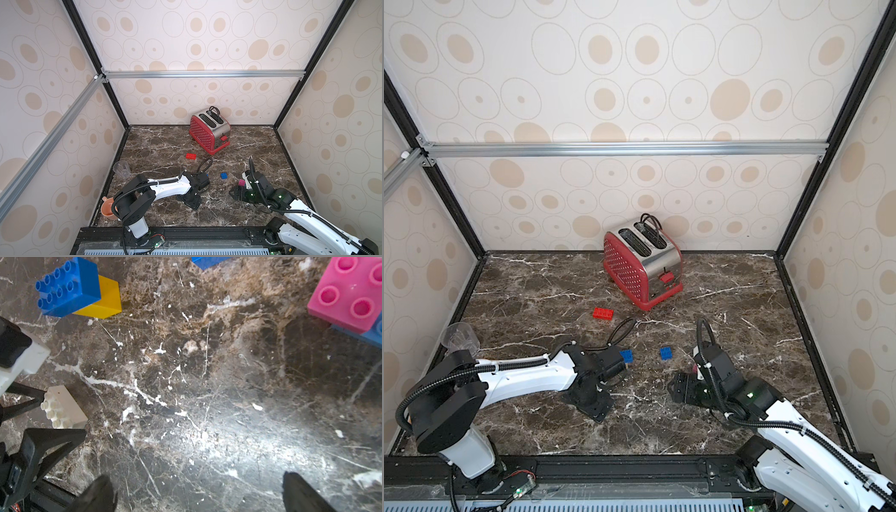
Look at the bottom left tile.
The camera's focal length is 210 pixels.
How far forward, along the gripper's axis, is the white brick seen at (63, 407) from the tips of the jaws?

Approximately 154 mm.

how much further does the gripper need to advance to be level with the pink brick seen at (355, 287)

Approximately 51 mm.

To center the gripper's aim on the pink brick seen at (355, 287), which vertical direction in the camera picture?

Up.

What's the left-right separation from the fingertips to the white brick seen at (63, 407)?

Left 173 mm.

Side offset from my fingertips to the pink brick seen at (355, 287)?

Right 79 mm.

